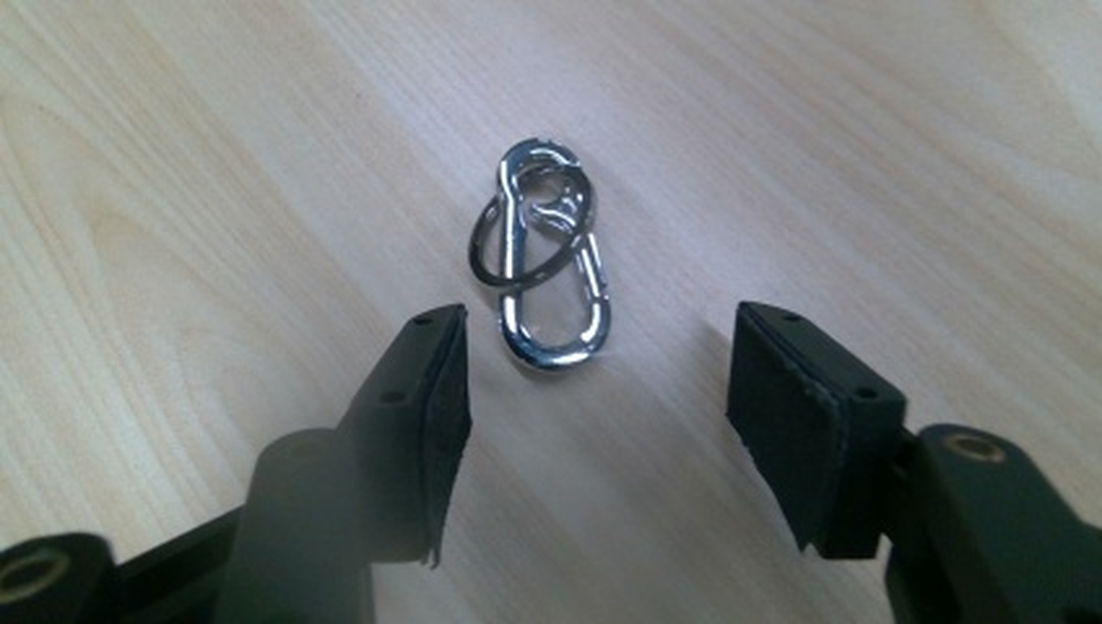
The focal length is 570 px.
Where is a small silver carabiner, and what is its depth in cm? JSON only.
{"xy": [536, 162], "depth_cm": 12.0}
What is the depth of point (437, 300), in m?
0.125
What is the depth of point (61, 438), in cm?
12.7
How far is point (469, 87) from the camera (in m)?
0.131
